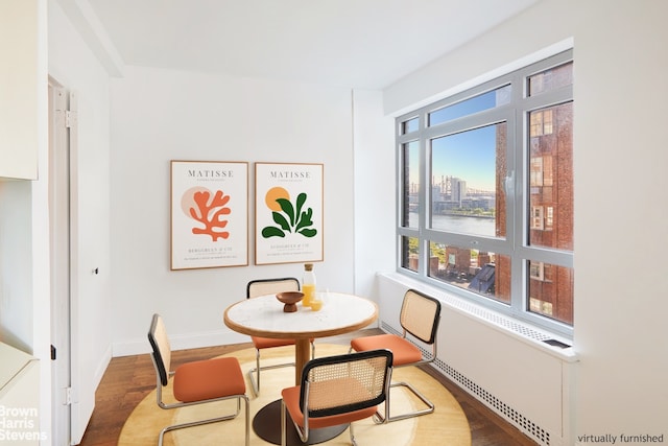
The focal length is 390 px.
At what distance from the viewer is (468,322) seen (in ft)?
9.87

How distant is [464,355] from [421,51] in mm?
2532

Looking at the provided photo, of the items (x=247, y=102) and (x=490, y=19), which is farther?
(x=247, y=102)

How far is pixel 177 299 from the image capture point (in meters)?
3.93

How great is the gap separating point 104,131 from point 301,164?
6.07 feet

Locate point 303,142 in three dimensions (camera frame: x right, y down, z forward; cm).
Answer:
(-34, -88, 430)

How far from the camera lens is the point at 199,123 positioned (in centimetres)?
395

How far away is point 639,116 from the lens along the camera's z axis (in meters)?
1.93

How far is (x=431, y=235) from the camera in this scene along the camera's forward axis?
404cm

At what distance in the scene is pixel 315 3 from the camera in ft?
8.45

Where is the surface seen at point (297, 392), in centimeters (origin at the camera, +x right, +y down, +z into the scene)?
(-19, 88, 205)

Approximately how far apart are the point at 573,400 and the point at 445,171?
7.42ft

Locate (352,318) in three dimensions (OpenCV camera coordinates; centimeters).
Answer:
(11, 59, 244)

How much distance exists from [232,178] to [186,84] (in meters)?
1.01

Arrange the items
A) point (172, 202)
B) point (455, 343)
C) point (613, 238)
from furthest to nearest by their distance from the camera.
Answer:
point (172, 202) → point (455, 343) → point (613, 238)

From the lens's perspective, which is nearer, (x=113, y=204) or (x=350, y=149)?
(x=113, y=204)

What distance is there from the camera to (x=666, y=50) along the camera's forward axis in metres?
1.81

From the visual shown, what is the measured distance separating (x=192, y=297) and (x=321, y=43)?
269cm

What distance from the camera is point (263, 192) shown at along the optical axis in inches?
163

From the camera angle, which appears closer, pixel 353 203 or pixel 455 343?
pixel 455 343

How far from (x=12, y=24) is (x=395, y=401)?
290 cm

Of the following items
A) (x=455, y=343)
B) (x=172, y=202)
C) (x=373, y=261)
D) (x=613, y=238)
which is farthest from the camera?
(x=373, y=261)

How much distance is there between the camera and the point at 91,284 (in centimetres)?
290
